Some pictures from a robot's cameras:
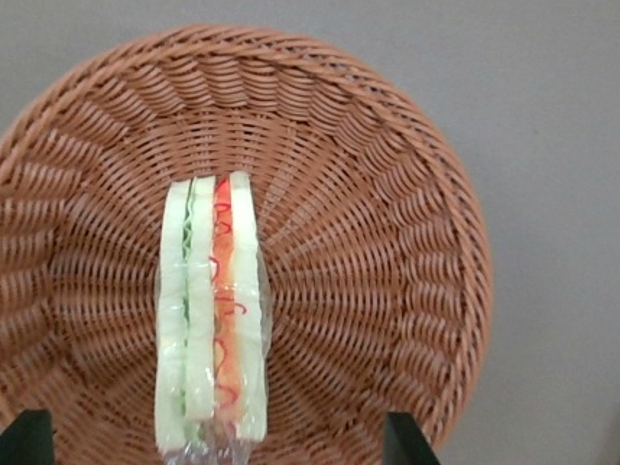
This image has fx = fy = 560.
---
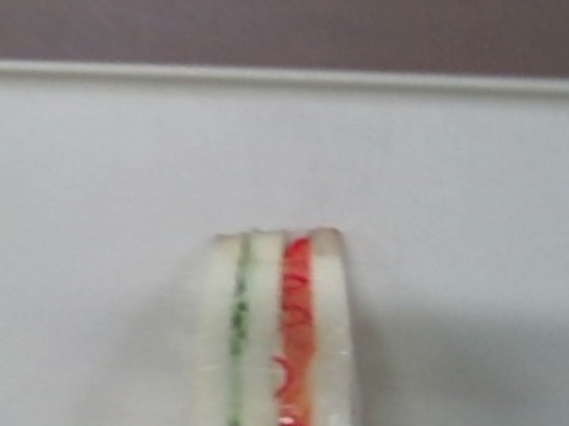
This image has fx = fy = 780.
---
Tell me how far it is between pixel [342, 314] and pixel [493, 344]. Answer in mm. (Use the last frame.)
approx. 72 millimetres
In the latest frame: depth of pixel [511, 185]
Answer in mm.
approx. 298 millimetres
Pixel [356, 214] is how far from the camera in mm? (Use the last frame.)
approx. 298 millimetres
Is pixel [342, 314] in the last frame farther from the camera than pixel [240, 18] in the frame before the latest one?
nope
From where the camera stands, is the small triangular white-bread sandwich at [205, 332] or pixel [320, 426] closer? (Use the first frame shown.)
the small triangular white-bread sandwich at [205, 332]
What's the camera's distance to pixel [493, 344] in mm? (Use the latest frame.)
approx. 302 millimetres
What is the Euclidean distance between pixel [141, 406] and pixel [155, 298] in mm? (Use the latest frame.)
approx. 45 millimetres
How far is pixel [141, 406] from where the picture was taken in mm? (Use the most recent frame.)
approx. 301 millimetres
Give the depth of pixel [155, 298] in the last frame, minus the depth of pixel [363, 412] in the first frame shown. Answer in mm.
-51 millimetres
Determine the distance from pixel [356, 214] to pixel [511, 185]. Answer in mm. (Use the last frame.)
approx. 56 millimetres
